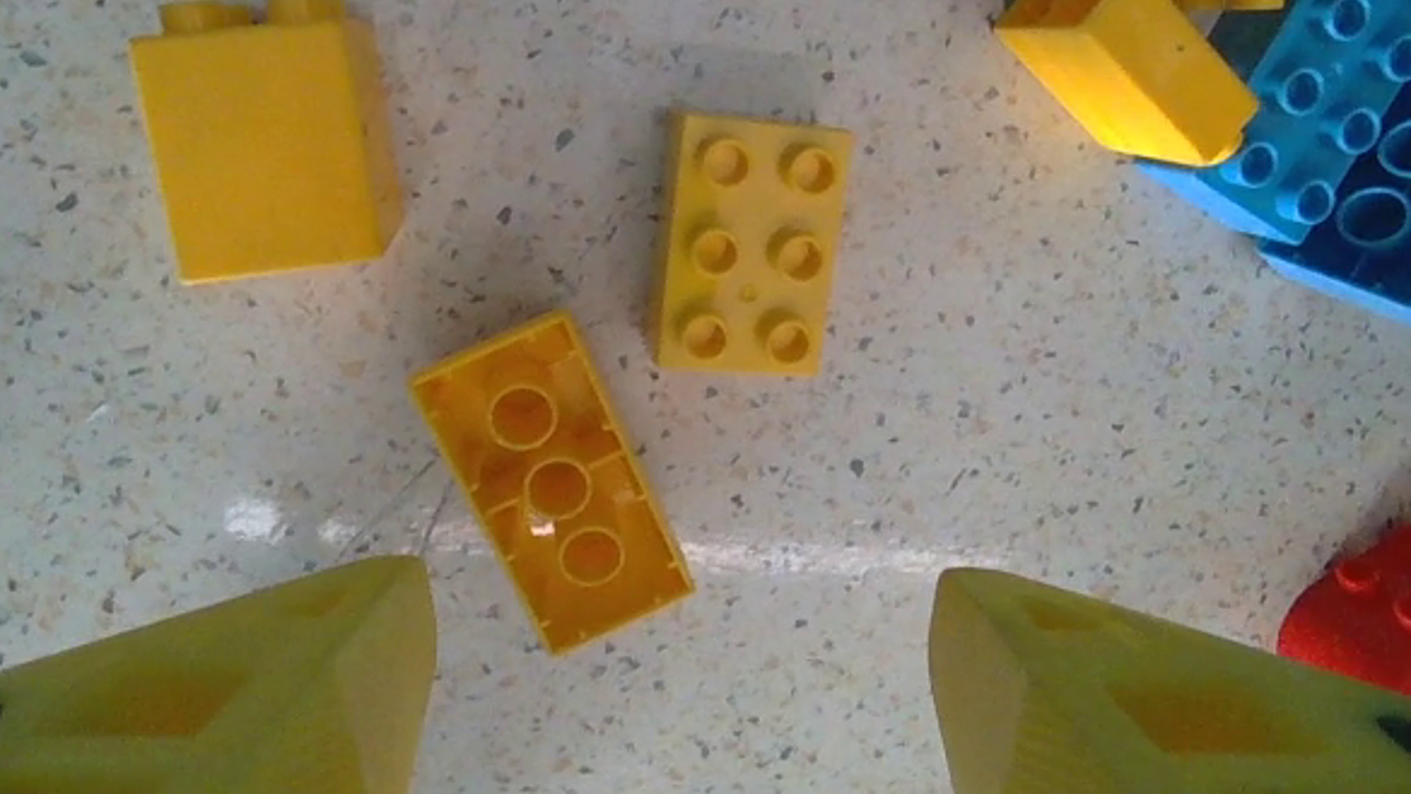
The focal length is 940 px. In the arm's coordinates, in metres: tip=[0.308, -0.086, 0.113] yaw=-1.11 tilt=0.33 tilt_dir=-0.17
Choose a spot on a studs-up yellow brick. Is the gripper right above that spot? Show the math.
Studs-up yellow brick: at (746, 242)
Where the gripper would land: (594, 360)
Gap right in the picture ~ 0.028 m
Gap up in the picture ~ 0.022 m
Picture right, in the arm's axes = (cos(yaw), sin(yaw)) = (cos(-1.11), sin(-1.11)) = (0.445, -0.896)
Picture up, in the arm's axes = (-sin(yaw), cos(yaw)) = (0.896, 0.445)
Move = gap right * picture right + gap up * picture up = 0.028 * (0.445, -0.896) + 0.022 * (0.896, 0.445) = (0.032, -0.015) m
New position = tip + move = (0.308, -0.086) + (0.032, -0.015) = (0.340, -0.101) m
Distance to move = sqrt(0.032**2 + (-0.015)**2) = 0.035 m
Lined up (within 0.02 m)? 0.035 >= 0.02, so no
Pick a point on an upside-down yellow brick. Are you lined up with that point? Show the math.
Upside-down yellow brick: at (553, 474)
Where the gripper would land: (594, 360)
Gap right in the picture ~ -0.009 m
Gap up in the picture ~ -0.022 m
Picture right, in the arm's axes = (cos(yaw), sin(yaw)) = (cos(-1.11), sin(-1.11)) = (0.445, -0.896)
Picture up, in the arm's axes = (-sin(yaw), cos(yaw)) = (0.896, 0.445)
Move = gap right * picture right + gap up * picture up = -0.009 * (0.445, -0.896) + (-0.022) * (0.896, 0.445) = (-0.024, -0.002) m
New position = tip + move = (0.308, -0.086) + (-0.024, -0.002) = (0.284, -0.088) m
Distance to move = sqrt((-0.024)**2 + (-0.002)**2) = 0.024 m
Lined up (within 0.02 m)? 0.024 >= 0.02, so no
